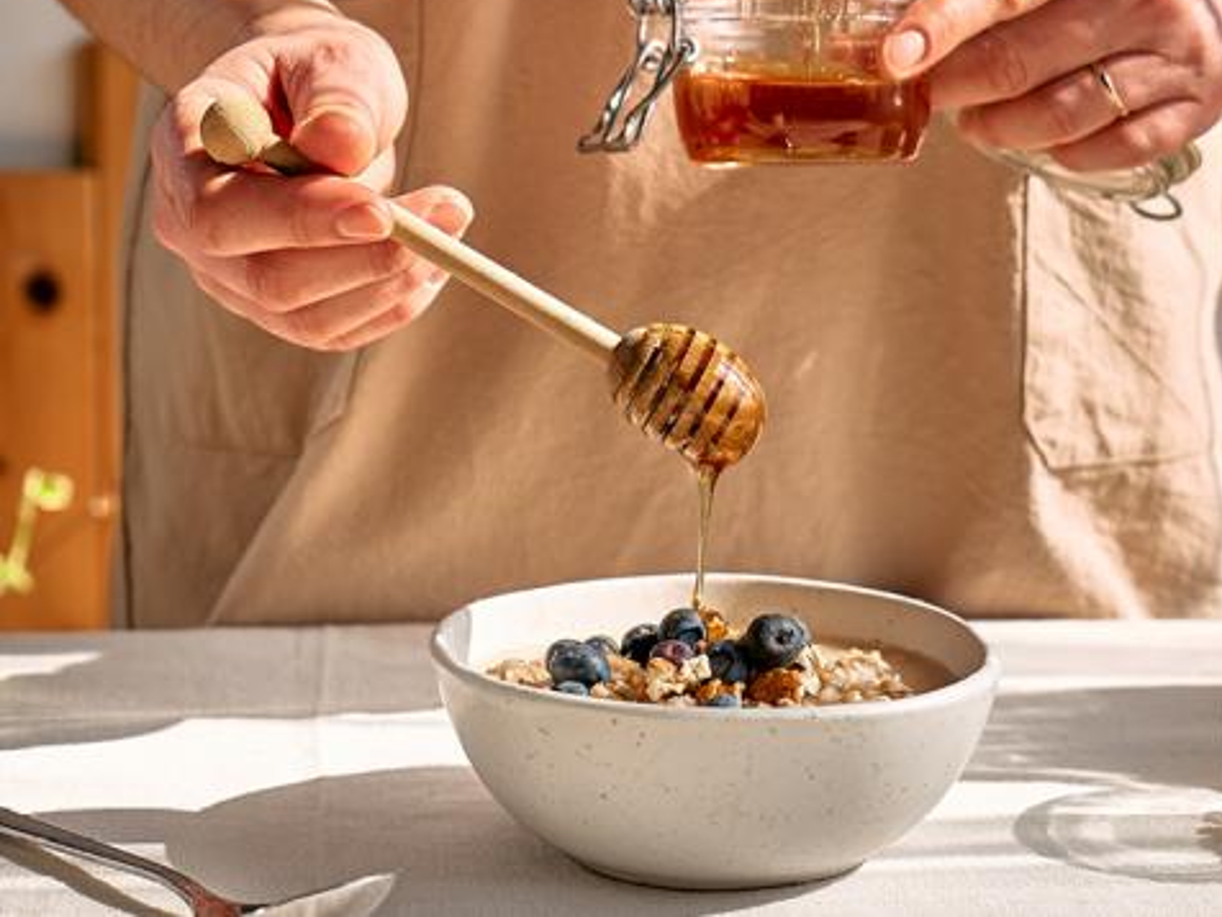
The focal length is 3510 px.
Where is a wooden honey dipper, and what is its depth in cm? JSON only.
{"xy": [637, 360], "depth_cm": 100.8}
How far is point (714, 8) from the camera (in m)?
1.09
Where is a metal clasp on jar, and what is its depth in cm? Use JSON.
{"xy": [643, 70], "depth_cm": 119.1}
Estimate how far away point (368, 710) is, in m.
1.10
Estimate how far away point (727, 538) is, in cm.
130.2
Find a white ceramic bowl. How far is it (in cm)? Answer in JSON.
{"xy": [714, 756], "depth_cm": 92.3}
